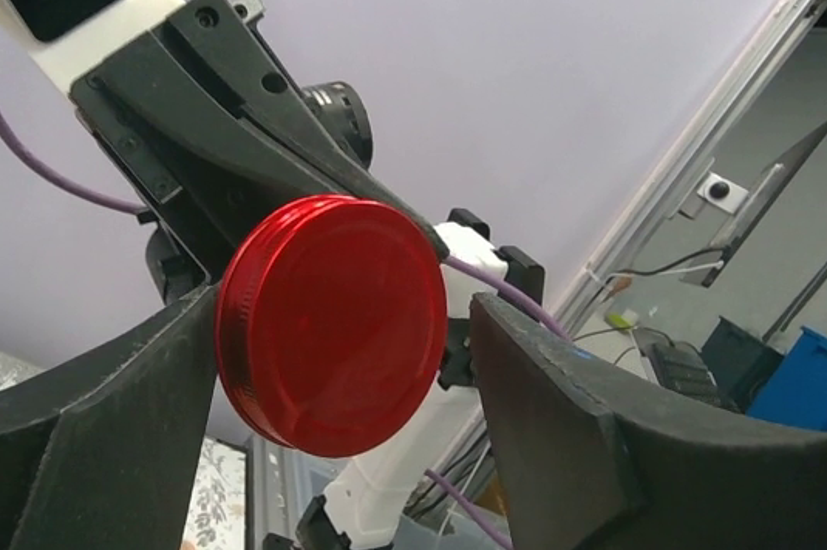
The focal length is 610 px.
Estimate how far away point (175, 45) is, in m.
0.196
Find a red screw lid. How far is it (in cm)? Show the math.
Pixel: (333, 306)
Opposite edges: (308, 452), (353, 197)
Span in pixels = √((353 − 308)² + (452 − 197)²) = 259 px
Real span ≈ 5.7 cm
Distance from the camera = focal length × real span ÷ span in pixels = 610 × 5.7 ÷ 259 = 13.4 cm
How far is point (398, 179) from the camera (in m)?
0.768
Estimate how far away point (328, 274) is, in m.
0.132
